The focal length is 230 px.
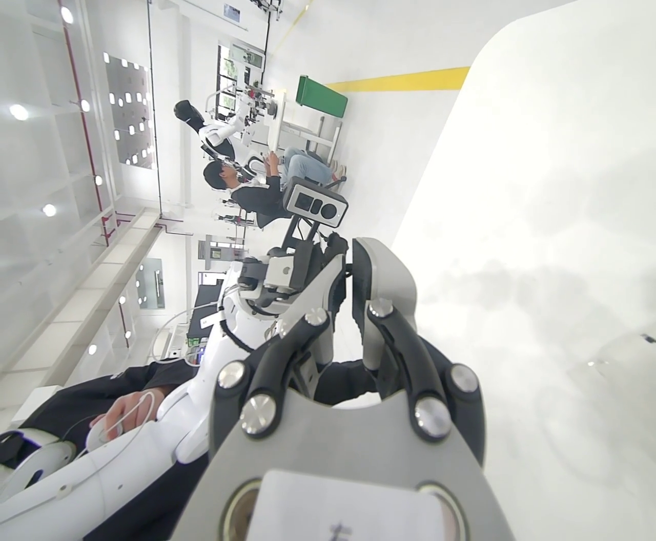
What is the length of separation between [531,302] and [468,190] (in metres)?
0.16

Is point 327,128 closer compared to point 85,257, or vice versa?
point 327,128

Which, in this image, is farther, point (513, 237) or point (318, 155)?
point (318, 155)

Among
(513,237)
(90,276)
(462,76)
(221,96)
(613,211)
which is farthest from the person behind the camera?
(221,96)

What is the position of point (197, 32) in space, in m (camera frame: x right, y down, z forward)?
(-3.294, -4.857, 5.015)

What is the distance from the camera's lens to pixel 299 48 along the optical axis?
4.04 meters

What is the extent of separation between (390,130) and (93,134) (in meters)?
6.56

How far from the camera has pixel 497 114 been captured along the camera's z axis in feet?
0.97

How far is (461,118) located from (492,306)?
0.28 meters

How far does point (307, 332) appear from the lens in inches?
3.20

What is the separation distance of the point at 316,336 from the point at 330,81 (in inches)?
133.77

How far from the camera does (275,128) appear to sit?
230.1 centimetres

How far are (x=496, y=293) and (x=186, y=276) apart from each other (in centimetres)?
685.9

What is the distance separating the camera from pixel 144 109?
513.6 centimetres

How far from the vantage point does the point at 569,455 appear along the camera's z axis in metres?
0.21

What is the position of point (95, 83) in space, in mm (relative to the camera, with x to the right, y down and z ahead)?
(-5070, -3410, 4567)

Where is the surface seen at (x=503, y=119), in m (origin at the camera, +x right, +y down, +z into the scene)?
(0.197, -0.170, 0.290)

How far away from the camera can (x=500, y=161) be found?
0.29 m

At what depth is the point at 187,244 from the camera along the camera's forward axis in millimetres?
5744

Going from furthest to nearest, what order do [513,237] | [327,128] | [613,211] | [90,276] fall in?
[90,276]
[327,128]
[513,237]
[613,211]

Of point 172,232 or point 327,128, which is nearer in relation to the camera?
point 327,128

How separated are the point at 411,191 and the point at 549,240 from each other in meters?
1.22

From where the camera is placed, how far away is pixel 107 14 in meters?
4.39
